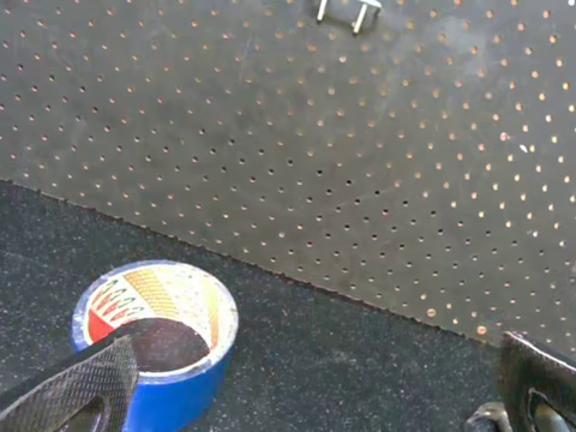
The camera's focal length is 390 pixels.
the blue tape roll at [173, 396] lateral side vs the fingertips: Left.
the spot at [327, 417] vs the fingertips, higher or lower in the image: Lower.
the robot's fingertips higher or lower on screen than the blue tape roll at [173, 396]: Higher.
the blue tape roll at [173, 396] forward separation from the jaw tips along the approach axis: 0.057 metres.
